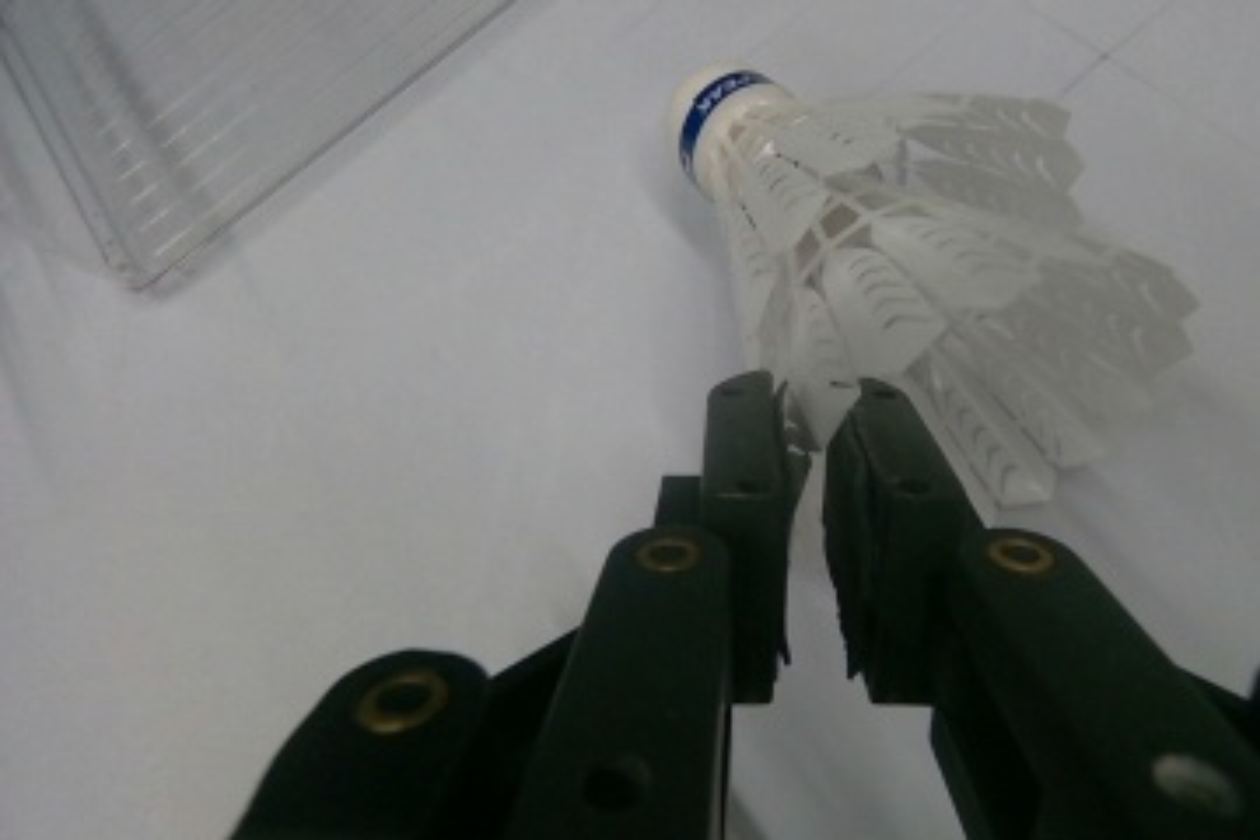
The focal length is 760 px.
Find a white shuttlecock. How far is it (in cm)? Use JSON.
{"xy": [925, 278], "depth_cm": 10.3}
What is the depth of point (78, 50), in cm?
22.4
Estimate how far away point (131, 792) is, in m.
0.15
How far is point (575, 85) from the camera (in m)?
0.18
